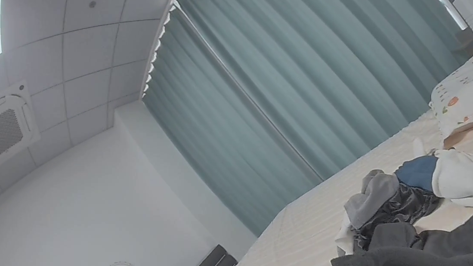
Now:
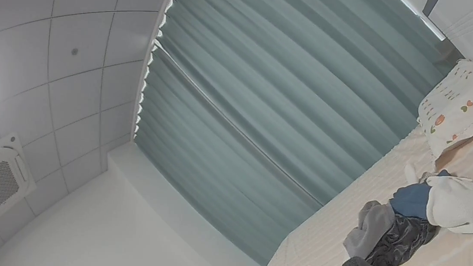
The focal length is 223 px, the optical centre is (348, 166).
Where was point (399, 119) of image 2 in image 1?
[411, 104]
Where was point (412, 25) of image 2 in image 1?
[435, 12]
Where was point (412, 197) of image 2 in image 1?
[418, 167]
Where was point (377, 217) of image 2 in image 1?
[381, 183]
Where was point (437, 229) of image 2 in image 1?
[441, 201]
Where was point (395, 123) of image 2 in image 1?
[406, 107]
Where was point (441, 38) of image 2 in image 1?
[463, 27]
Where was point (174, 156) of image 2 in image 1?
[182, 118]
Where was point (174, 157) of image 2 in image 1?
[181, 119]
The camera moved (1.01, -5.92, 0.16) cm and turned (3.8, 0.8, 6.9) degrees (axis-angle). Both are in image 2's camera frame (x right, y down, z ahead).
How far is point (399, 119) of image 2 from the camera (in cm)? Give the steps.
Same point in image 1: (411, 104)
Lens distortion: small
Without the rotation = (411, 104) rotated by (-3.8, -0.8, -6.9) degrees = (400, 113)
Disparity in y = 113 - 119 = -6 px, too small to triangulate
Depth by eye ≈ 166.3 cm
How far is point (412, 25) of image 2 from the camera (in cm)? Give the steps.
Same point in image 1: (435, 12)
Lens distortion: too large to triangulate
Depth by eye ≈ 135.3 cm
